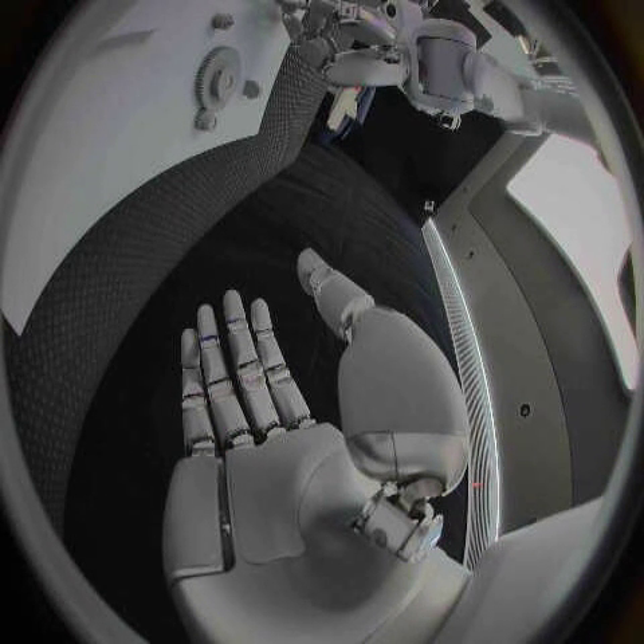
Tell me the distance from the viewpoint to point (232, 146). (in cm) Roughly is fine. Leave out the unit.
21
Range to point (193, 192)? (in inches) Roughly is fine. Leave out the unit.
7
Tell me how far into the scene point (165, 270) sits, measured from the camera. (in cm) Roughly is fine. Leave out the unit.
21
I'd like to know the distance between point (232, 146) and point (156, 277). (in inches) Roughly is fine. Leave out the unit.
8
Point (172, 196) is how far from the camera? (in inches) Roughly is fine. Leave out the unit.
6
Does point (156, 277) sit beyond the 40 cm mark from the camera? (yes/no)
No
